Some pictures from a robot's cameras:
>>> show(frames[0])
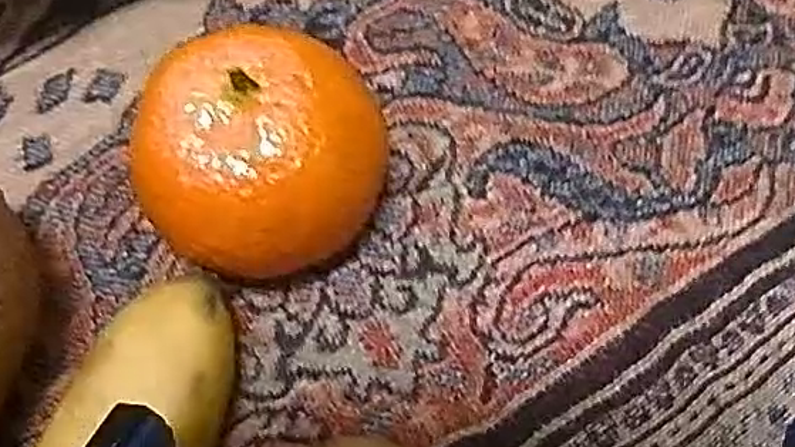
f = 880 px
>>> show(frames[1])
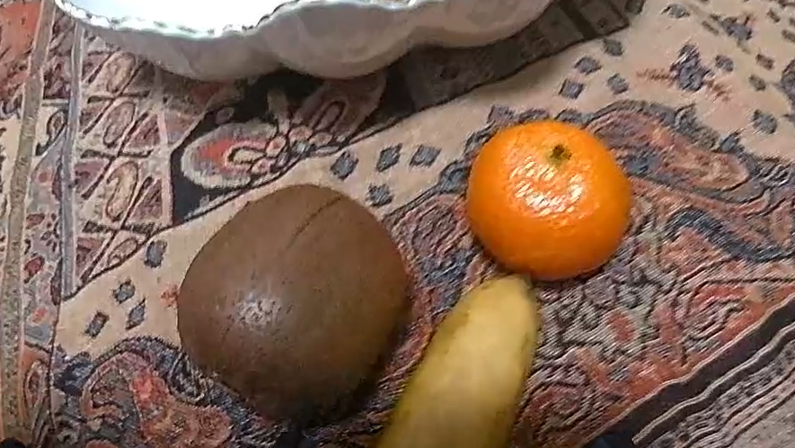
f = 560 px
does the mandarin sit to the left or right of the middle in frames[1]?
right
